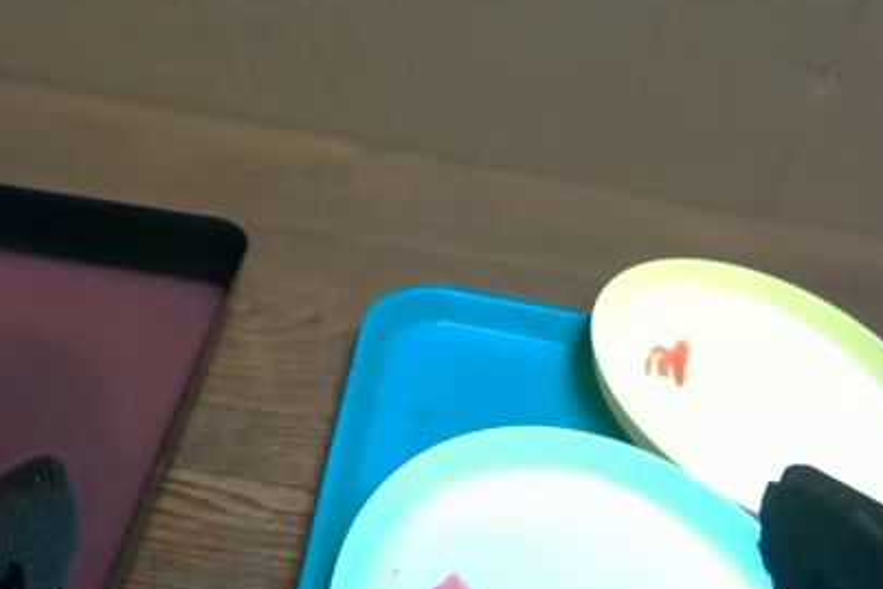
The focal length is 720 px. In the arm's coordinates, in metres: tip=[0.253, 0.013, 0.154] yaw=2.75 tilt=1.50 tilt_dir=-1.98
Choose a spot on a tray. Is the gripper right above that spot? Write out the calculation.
Tray: at (418, 359)
Going straight down, the gripper lands: below the image
Gap right in the image ≈ 0.028 m
Gap up in the image ≈ 0.227 m
Image right, in the arm's axes = (cos(yaw), sin(yaw)) = (cos(2.75), sin(2.75)) = (-0.924, 0.382)
Image up, in the arm's axes = (-sin(yaw), cos(yaw)) = (-0.382, -0.924)
Move = gap right · image right + gap up · image up = 0.028 · (-0.924, 0.382) + 0.227 · (-0.382, -0.924) = (-0.113, -0.199) m
New position = tip + move = (0.253, 0.013) + (-0.113, -0.199) = (0.140, -0.186) m
Length of the move = √((-0.113)² + (-0.199)²) = 0.229 m
Lined up (within 0.02 m)? 0.229 ≥ 0.02, so no
